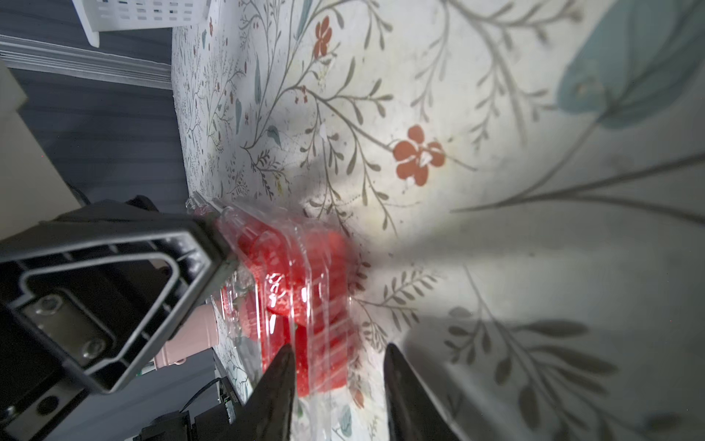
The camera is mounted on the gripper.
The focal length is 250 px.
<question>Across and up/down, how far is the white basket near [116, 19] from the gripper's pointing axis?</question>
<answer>Left 22.0 cm, up 14.1 cm.</answer>
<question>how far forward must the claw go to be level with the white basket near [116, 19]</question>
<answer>22.8 cm.</answer>
